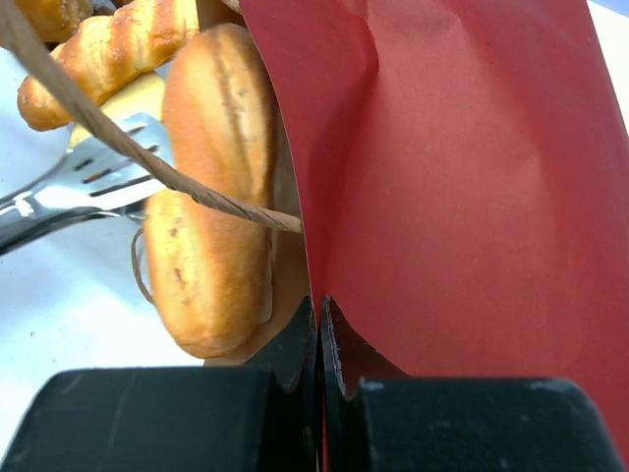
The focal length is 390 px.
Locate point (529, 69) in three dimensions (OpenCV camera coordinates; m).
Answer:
(0.149, -0.125, 0.276)

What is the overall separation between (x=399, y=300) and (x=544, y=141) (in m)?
0.16

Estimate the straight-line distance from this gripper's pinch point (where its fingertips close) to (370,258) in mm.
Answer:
98

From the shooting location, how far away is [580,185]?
271 mm

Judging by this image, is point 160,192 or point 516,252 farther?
point 516,252

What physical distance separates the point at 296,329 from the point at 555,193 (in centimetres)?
24.1

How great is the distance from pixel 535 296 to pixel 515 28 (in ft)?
0.64

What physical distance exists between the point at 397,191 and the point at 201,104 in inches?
5.11

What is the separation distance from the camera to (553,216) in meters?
0.27

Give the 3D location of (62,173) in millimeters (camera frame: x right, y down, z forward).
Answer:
(-142, -37, 208)

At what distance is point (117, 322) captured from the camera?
0.33 meters

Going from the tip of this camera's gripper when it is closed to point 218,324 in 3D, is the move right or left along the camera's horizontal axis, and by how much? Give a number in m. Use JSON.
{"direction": "left", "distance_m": 0.056}

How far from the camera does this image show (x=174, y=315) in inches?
8.37

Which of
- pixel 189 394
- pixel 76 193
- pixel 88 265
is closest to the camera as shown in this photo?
pixel 189 394

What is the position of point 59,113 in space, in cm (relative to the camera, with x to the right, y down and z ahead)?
(-21.2, -10.4, 30.7)

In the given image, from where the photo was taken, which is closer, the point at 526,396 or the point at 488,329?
the point at 526,396

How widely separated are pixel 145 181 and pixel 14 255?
23.0 cm

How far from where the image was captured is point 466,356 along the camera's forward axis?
24.8 cm

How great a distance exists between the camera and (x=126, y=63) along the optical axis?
0.32 meters

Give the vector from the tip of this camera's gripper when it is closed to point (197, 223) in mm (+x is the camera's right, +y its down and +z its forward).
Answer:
(-68, -28, 64)

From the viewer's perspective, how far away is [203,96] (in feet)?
0.69

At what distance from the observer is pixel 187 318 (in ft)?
0.70

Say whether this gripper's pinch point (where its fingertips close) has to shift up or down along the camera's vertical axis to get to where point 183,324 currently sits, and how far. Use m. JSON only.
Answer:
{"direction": "down", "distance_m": 0.028}

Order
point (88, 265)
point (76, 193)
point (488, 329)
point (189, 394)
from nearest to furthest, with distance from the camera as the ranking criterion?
point (189, 394) → point (76, 193) → point (488, 329) → point (88, 265)

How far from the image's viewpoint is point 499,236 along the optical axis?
10.44 inches

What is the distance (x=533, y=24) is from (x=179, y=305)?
31.6cm
